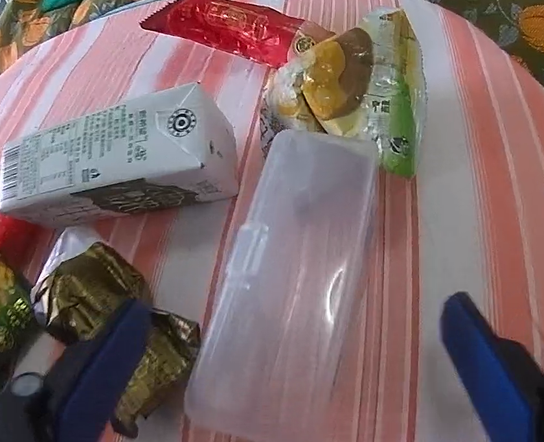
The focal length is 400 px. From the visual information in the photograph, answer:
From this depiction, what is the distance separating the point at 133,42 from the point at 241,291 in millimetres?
291

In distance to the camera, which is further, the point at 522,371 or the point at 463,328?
the point at 463,328

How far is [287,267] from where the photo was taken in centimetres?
9.9

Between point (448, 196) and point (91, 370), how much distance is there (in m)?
0.15

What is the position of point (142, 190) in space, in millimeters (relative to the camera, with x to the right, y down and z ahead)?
(-56, -13, 164)

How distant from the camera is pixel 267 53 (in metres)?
0.22

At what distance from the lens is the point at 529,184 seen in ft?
0.49

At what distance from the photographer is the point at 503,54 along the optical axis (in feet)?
0.63

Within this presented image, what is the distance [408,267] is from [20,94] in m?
0.38

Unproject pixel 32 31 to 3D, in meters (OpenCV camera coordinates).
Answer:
(-0.327, -0.247, 0.420)

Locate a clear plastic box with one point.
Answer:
(293,282)

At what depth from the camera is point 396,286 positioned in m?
0.15

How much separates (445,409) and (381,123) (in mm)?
103

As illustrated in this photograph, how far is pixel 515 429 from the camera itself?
62mm

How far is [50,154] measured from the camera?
6.48 inches

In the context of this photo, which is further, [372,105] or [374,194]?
[372,105]

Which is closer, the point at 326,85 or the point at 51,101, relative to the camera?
the point at 326,85

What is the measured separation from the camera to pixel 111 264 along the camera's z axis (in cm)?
16.0
